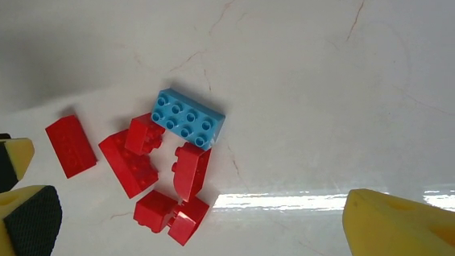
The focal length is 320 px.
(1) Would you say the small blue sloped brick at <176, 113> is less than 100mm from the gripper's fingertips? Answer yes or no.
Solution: no
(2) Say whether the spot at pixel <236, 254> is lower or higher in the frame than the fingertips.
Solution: lower
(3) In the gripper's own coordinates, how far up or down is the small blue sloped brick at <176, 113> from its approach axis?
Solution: down 76mm
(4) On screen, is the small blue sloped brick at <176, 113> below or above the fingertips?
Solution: above
